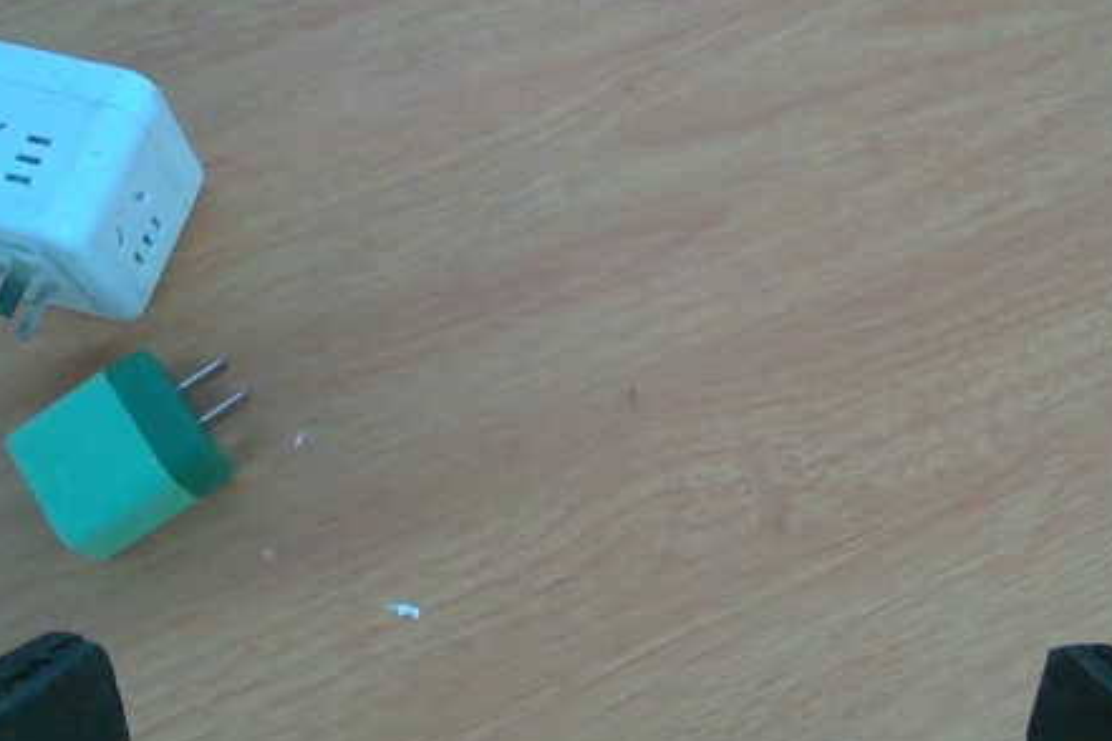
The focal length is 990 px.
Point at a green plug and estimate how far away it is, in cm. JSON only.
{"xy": [117, 459], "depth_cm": 26.3}
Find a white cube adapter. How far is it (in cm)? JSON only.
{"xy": [44, 182], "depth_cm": 26.1}
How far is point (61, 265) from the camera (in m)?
0.271
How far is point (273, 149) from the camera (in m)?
0.335
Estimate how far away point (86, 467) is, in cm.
26.3
